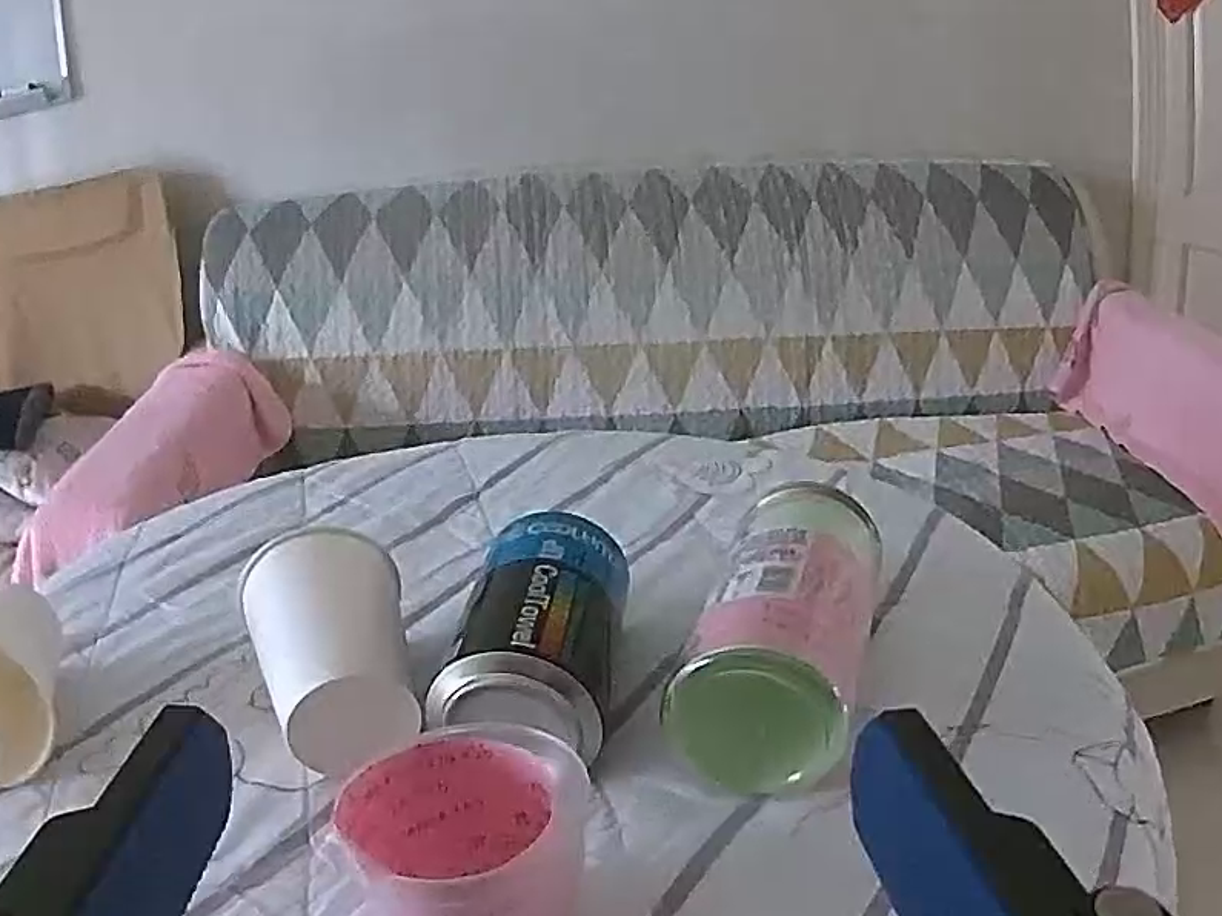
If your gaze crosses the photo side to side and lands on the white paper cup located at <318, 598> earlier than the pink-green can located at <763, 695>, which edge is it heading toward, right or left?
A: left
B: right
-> B: right
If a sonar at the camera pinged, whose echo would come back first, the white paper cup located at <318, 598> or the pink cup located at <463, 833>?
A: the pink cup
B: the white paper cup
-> A: the pink cup
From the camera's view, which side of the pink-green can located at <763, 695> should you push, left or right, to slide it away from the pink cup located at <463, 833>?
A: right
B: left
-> B: left
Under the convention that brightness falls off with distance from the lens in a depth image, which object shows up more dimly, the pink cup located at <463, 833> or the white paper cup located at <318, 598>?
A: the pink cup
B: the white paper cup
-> B: the white paper cup
